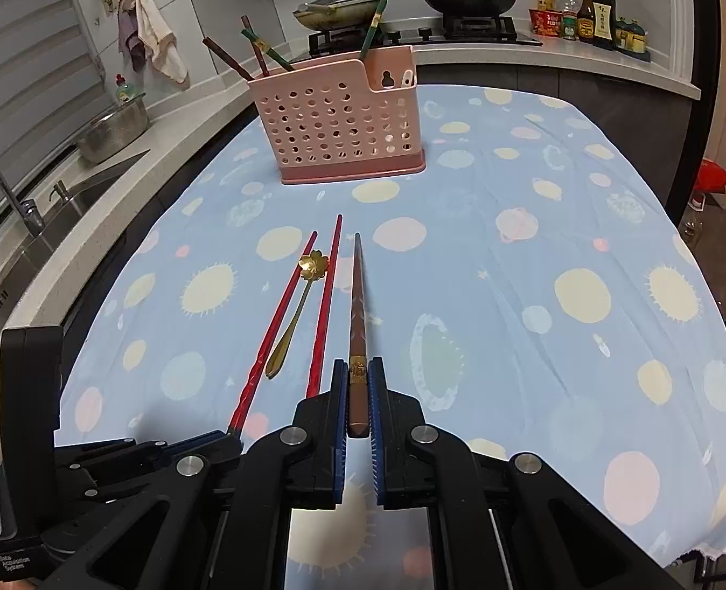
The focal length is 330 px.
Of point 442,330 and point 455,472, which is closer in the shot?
point 455,472

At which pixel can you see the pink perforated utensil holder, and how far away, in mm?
[339,120], 329 mm

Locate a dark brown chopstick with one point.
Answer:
(358, 304)

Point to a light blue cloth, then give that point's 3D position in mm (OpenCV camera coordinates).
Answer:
(519, 277), at (125, -14, 247)

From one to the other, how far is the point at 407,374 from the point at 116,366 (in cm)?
28.2

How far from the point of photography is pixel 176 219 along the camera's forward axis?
0.400 meters

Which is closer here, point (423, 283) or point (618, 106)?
point (423, 283)

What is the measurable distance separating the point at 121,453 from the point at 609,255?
40.2 cm

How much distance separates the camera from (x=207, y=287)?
30.9 cm

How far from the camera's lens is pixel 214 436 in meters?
0.191

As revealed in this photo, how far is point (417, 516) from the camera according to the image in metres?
0.155

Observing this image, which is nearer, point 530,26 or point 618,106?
point 618,106

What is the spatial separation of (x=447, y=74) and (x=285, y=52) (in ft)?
2.611

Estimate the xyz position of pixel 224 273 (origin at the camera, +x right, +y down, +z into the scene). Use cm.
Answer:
(-13.9, -2.1, 31.6)

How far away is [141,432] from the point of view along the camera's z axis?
8.40 inches

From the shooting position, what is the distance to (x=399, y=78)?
0.332m

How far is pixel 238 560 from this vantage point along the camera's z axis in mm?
40

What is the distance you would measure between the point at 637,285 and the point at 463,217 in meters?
0.178

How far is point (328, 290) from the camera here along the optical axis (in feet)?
0.904

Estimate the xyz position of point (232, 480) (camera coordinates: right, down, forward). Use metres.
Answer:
(-0.031, 0.044, 0.066)
